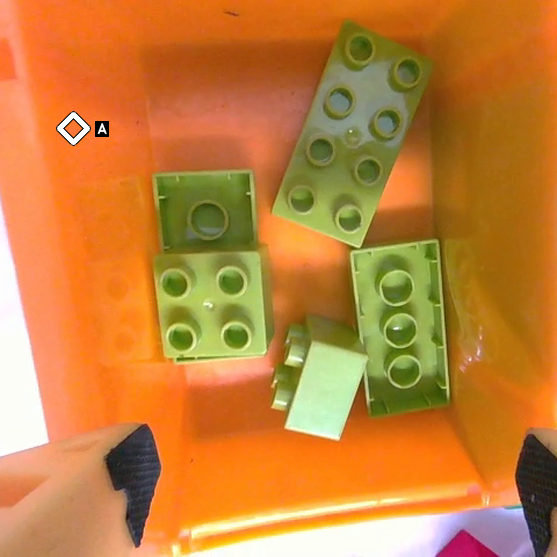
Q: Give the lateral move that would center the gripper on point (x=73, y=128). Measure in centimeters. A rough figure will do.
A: 6 cm left
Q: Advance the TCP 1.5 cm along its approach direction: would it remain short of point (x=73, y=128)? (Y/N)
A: Y
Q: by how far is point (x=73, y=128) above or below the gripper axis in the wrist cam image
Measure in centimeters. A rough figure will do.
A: 6 cm up
